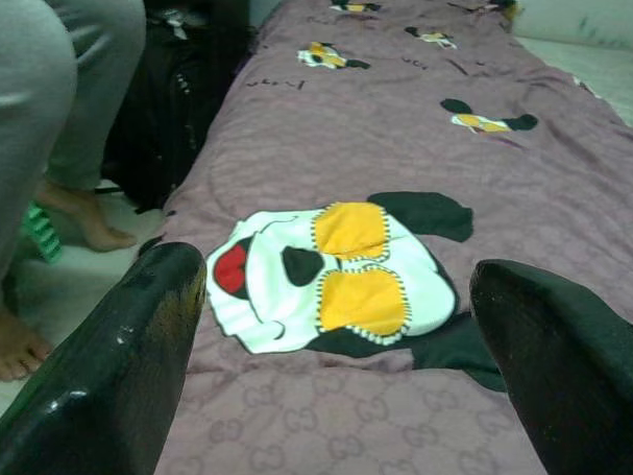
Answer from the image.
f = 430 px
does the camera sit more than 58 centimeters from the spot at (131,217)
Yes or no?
Yes
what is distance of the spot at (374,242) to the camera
35.2 centimeters
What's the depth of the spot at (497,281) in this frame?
9.1 centimeters
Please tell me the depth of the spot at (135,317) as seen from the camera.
6.5 centimeters
